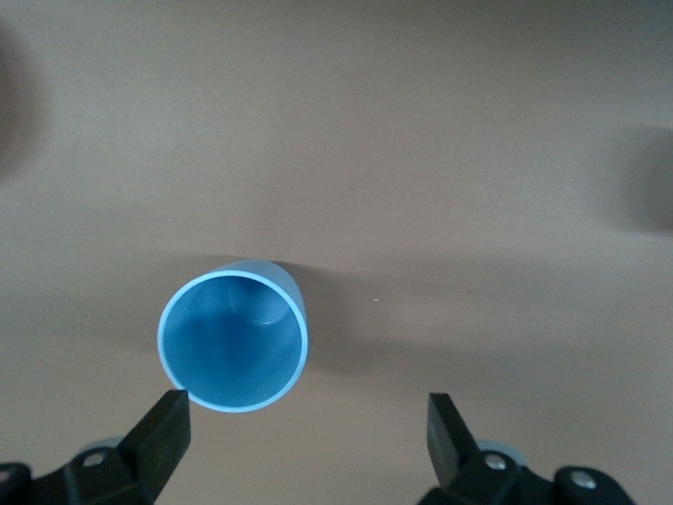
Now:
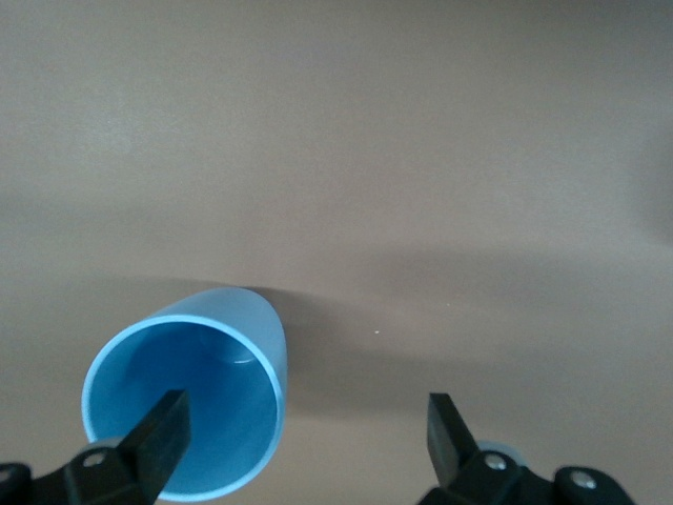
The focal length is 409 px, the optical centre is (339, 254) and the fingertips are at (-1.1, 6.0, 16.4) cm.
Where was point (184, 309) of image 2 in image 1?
[227, 268]
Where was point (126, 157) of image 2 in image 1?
[171, 153]
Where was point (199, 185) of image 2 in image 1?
[231, 177]
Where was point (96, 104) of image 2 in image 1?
[147, 109]
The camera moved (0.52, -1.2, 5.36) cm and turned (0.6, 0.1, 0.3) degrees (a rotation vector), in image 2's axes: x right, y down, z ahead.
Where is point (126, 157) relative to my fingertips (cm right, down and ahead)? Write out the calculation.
Same point in image 1: (171, 153)
Lens distortion: small
Without the rotation = (171, 153) rotated by (-0.6, -0.1, -0.3) degrees = (170, 158)
Disparity in x = 170 - 126 = 44 px
Pixels from centre = 170 - 339 = -169 px
Depth = (focal length * move right - pixels from centre * move ahead) / disparity = (409 * 0.52 - (-169) * 5.36) / 44 = (212.68 - (-905.84)) / 44 = 1118.52 / 44 = 25.4 cm
Right of the camera = (x - centre x) * depth / focal length = (126 - 339) * 25.4 / 409 = -13.2 cm
Down from the camera = (y - centre y) * depth / focal length = (157 - 254) * 25.4 / 409 = -6.0 cm
Offset = (right, down, depth) - fingertips = (-13.2, -6.0, 25.4) - (-1.1, 6.0, 16.4) = (-12.1, -12.0, 9.0) cm
Is that point where the fingertips would close? no
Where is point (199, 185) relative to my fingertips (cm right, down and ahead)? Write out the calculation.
Same point in image 1: (231, 177)
Lens distortion: small
Without the rotation = (231, 177) rotated by (-0.6, -0.1, -0.3) degrees = (230, 182)
Disparity in x = 230 - 199 = 31 px
Pixels from centre = 230 - 339 = -109 px
Depth = (focal length * move right - pixels from centre * move ahead) / disparity = (409 * 0.52 - (-109) * 5.36) / 31 = (212.68 - (-584.24)) / 31 = 796.92 / 31 = 25.7 cm
Right of the camera = (x - centre x) * depth / focal length = (199 - 339) * 25.7 / 409 = -8.8 cm
Down from the camera = (y - centre y) * depth / focal length = (185 - 254) * 25.7 / 409 = -4.3 cm
Offset = (right, down, depth) - fingertips = (-8.8, -4.3, 25.7) - (-1.1, 6.0, 16.4) = (-7.7, -10.3, 9.3) cm
Is that point where the fingertips would close? no
